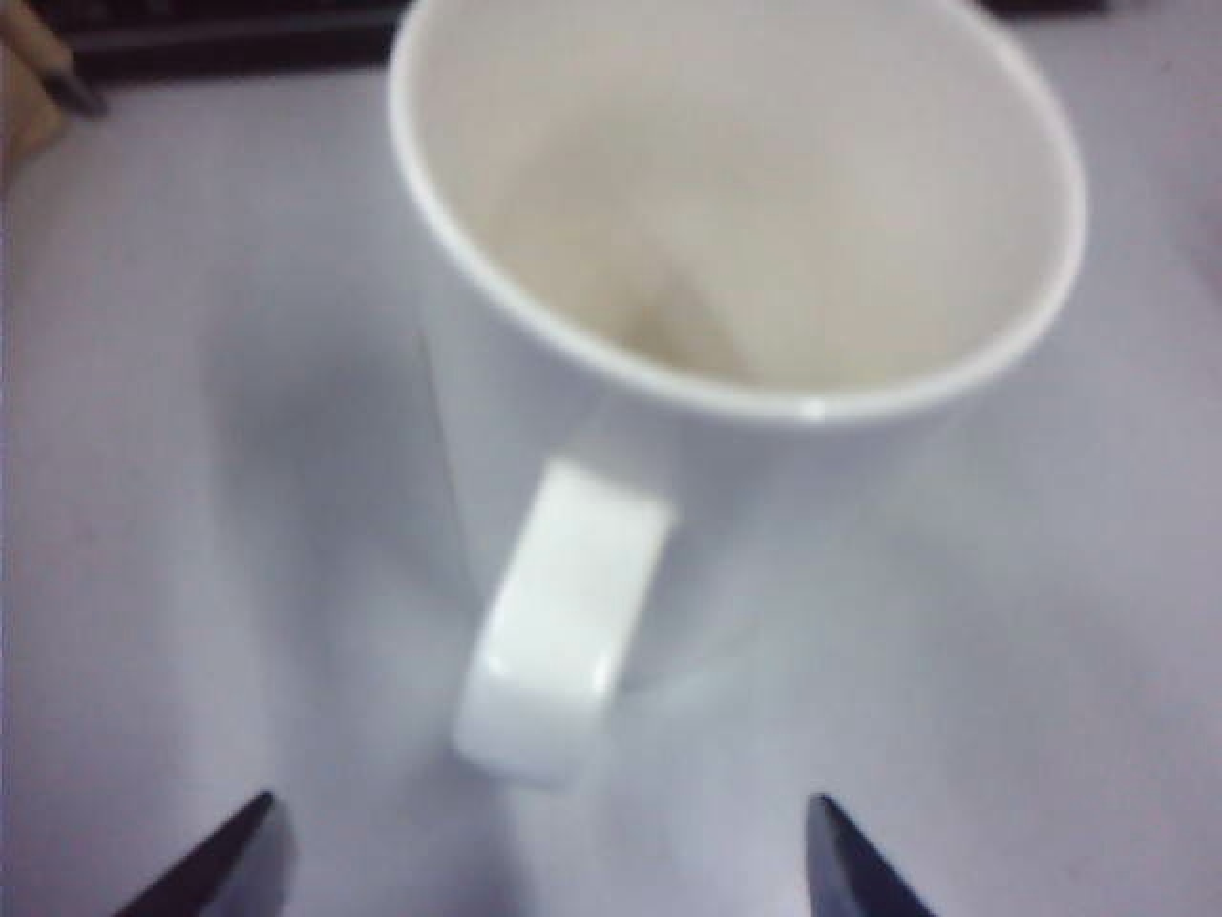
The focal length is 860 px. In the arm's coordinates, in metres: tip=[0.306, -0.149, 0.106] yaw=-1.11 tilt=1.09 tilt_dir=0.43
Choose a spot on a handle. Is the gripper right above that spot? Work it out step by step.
Handle: at (592, 539)
Going straight down, the gripper lands at: (542, 808)
Offset right in the picture ≈ 0.004 m
Offset up in the picture ≈ 0.025 m
Picture right, in the arm's axes = (cos(yaw), sin(yaw)) = (cos(-1.11), sin(-1.11)) = (0.445, -0.896)
Picture up, in the arm's axes = (-sin(yaw), cos(yaw)) = (0.896, 0.445)
Move = offset right * picture right + offset up * picture up = 0.004 * (0.445, -0.896) + 0.025 * (0.896, 0.445) = (0.024, 0.008) m
New position = tip + move = (0.306, -0.149) + (0.024, 0.008) = (0.330, -0.141) m
Length of the move = sqrt(0.024^2 + 0.008^2) = 0.025 m
Lined up (within 0.02 m)? 0.025 >= 0.02, so no
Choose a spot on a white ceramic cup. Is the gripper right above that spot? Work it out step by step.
White ceramic cup: at (736, 237)
Going straight down, the gripper lands at: (542, 808)
Offset right in the picture ≈ 0.027 m
Offset up in the picture ≈ 0.099 m
Picture right, in the arm's axes = (cos(yaw), sin(yaw)) = (cos(-1.11), sin(-1.11)) = (0.445, -0.896)
Picture up, in the arm's axes = (-sin(yaw), cos(yaw)) = (0.896, 0.445)
Move = offset right * picture right + offset up * picture up = 0.027 * (0.445, -0.896) + 0.099 * (0.896, 0.445) = (0.101, 0.020) m
New position = tip + move = (0.306, -0.149) + (0.101, 0.020) = (0.407, -0.129) m
Length of the move = sqrt(0.101^2 + 0.020^2) = 0.103 m
Lined up (within 0.02 m)? 0.103 >= 0.02, so no
